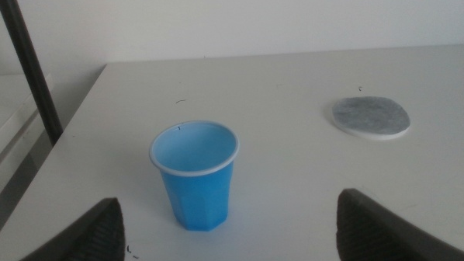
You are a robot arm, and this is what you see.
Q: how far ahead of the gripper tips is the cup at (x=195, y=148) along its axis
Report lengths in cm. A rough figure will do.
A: 20 centimetres.
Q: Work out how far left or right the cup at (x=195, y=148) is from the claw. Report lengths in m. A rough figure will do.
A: About 0.03 metres left, I think.
